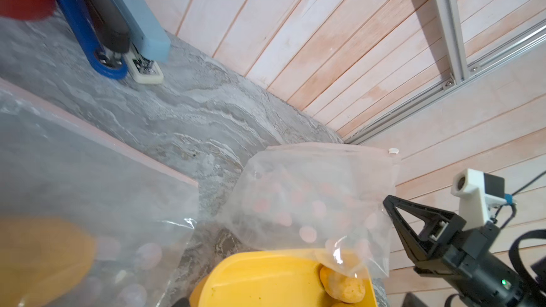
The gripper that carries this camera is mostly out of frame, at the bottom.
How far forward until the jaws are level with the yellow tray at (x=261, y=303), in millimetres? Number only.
137
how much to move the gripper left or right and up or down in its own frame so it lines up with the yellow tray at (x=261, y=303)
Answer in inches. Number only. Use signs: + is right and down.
[-2, 8]
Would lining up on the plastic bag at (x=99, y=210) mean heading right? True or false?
false
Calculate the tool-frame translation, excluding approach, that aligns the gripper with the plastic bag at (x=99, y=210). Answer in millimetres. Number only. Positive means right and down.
[-200, 31]
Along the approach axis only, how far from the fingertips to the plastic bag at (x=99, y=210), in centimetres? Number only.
12
